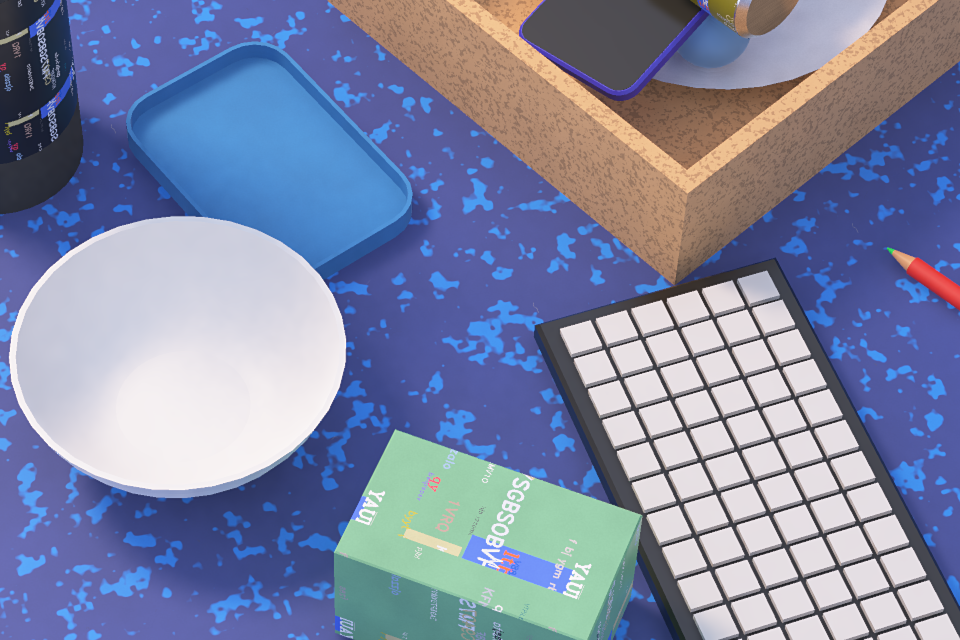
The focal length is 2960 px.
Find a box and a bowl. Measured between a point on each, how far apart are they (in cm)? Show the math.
Box: at (479, 554), depth ≈ 131.1 cm
Bowl: at (177, 355), depth ≈ 145.3 cm
Difference in the image plane ≈ 17.2 cm
Depth difference = 145.3 − 131.1 = 14.2 cm
Distance = √(difference in the image plane² + depth difference²) = √(17.2² + 14.2²) = 22.3 cm
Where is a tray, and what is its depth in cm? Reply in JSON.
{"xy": [270, 156], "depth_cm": 152.9}
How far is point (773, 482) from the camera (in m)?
1.405
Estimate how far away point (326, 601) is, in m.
1.378
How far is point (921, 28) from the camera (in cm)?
151.8
